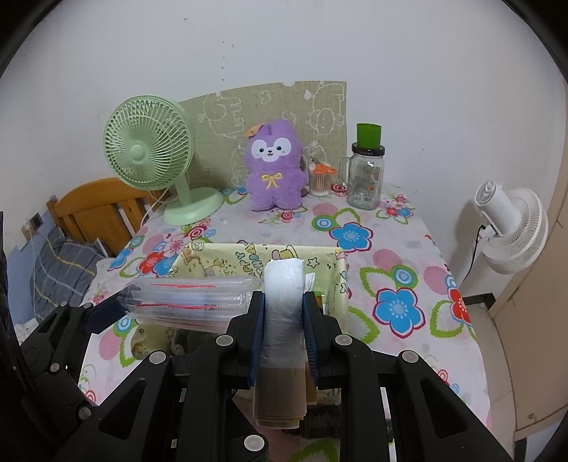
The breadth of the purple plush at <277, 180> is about 11.9 centimeters.
